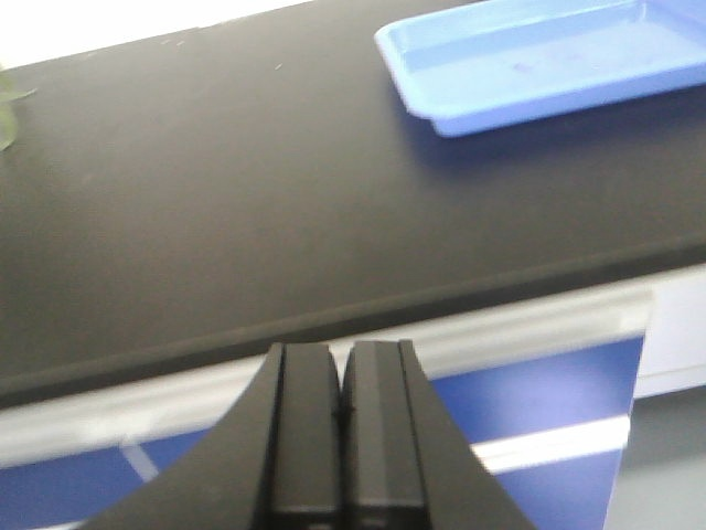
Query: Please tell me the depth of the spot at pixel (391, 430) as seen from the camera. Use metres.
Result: 0.086
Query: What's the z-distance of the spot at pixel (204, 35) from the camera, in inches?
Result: 32.8
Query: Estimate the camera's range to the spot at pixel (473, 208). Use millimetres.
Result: 364
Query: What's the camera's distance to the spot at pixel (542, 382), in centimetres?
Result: 40.9
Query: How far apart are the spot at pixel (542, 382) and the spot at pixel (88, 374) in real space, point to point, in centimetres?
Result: 31.2
